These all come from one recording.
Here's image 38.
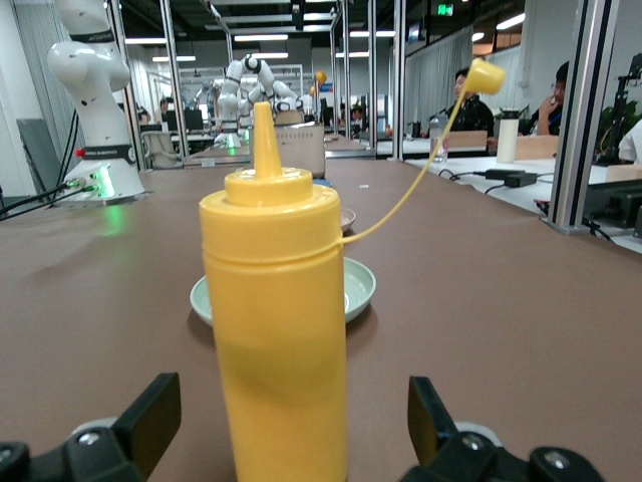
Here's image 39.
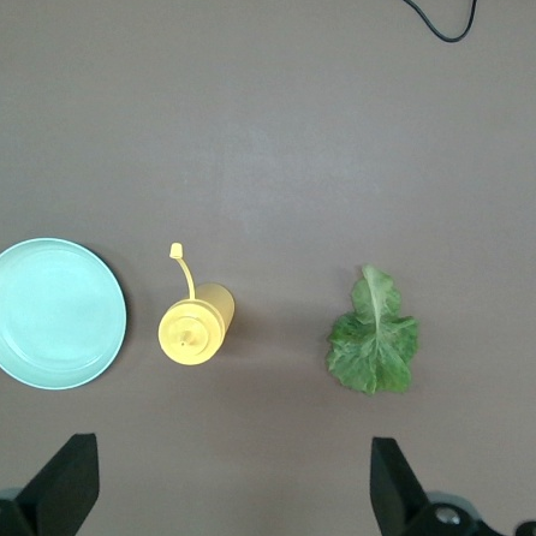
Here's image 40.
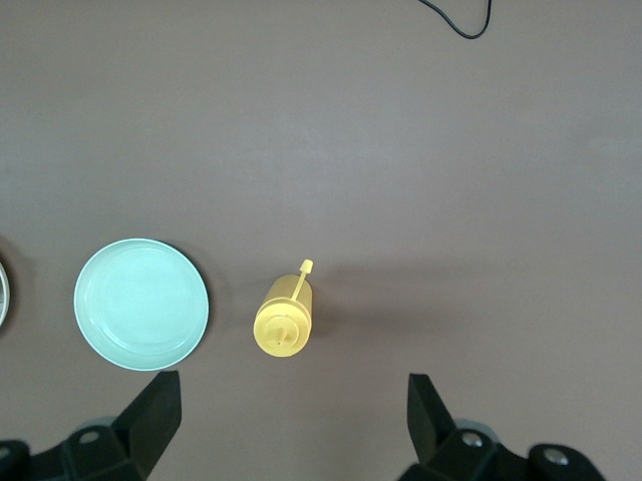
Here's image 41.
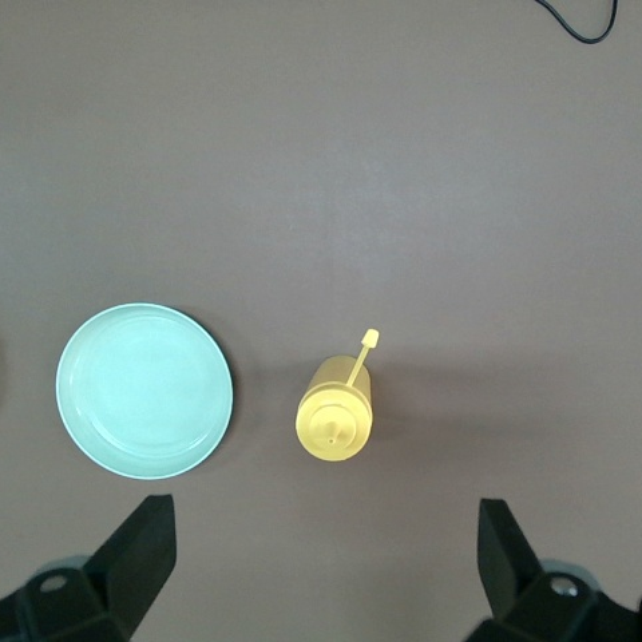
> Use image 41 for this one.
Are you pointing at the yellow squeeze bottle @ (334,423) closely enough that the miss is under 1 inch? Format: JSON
{"answer": false}
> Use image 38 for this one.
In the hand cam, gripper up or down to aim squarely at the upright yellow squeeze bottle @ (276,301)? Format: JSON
{"answer": "up"}
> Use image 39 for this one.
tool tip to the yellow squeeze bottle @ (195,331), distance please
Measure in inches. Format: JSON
{"answer_in": 11.4}
